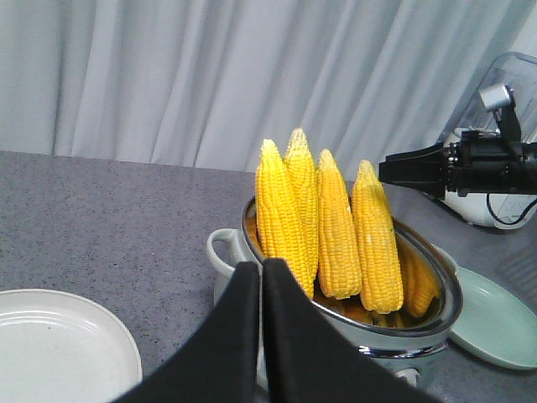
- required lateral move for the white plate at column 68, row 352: left
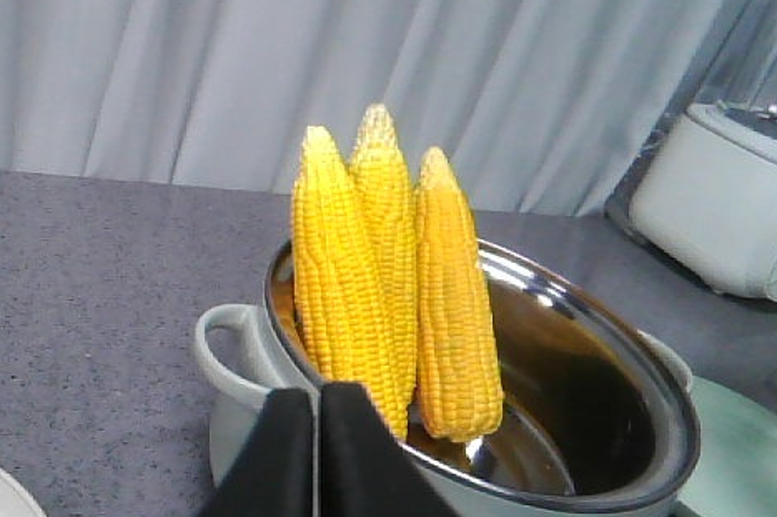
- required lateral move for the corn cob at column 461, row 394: right
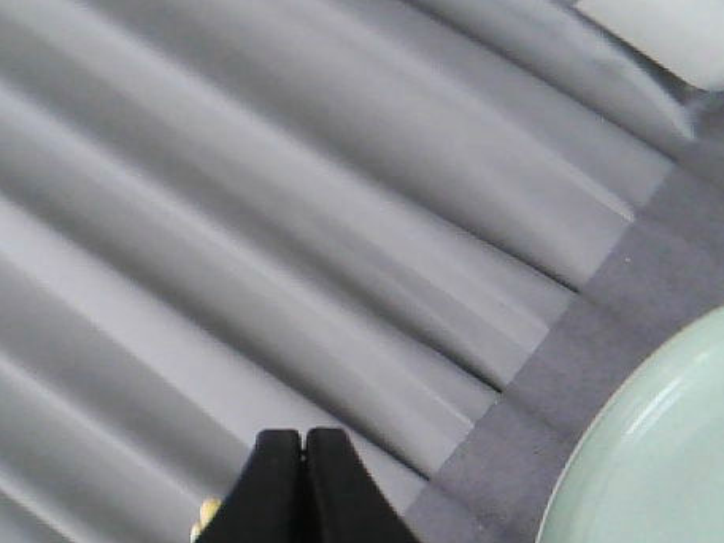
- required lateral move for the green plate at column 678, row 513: right
